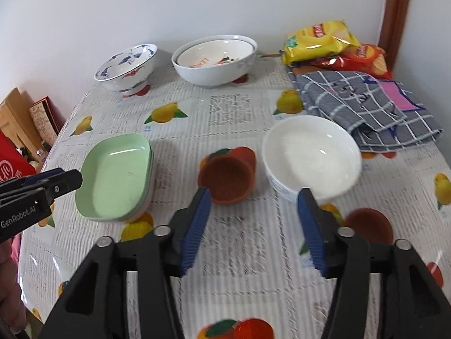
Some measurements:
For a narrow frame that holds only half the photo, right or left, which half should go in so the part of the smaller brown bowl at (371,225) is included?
right

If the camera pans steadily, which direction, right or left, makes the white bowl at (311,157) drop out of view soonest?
left

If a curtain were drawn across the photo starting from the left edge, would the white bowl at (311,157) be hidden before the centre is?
no

